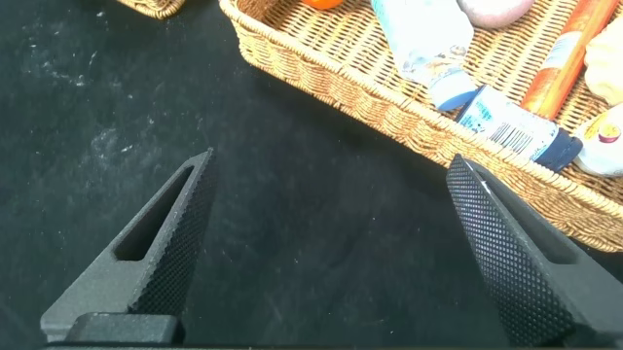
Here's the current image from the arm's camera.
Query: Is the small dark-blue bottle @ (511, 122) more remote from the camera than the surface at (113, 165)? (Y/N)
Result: N
